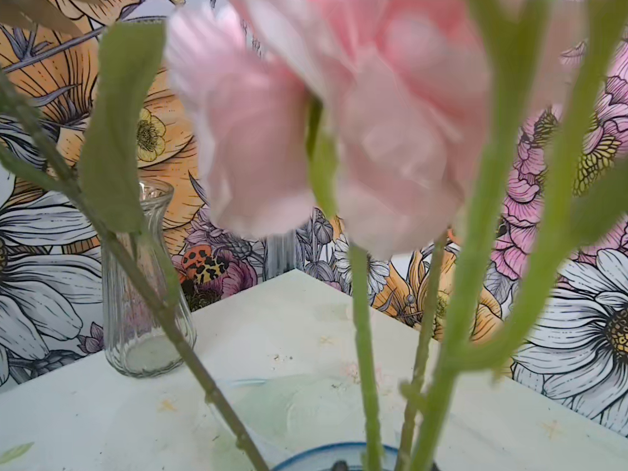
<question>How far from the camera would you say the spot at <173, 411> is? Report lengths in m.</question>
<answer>about 0.458 m</answer>
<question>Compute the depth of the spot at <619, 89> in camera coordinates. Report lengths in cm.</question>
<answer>about 35.7 cm</answer>
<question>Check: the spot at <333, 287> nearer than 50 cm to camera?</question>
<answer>no</answer>
